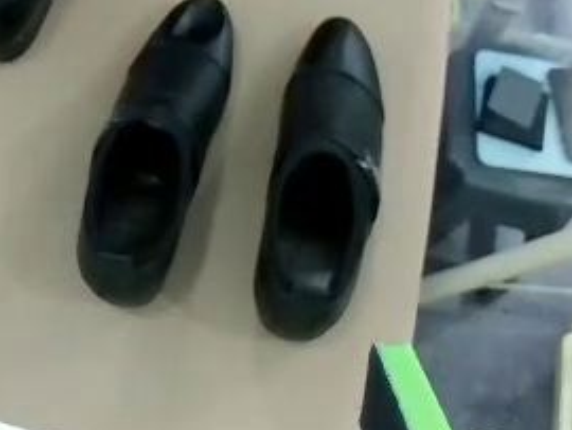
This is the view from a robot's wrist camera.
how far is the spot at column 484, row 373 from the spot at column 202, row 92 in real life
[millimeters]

roughly 1126 millimeters

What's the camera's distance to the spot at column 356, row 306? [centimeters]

The camera is 60.5 centimeters from the spot at column 356, row 306.

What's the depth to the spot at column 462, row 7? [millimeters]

I'd say 1523 millimeters.

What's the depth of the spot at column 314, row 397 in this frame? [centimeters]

I'd say 58.1 centimeters.

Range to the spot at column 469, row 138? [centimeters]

Estimated at 116.1 centimeters.

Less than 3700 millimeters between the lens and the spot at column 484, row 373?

Yep

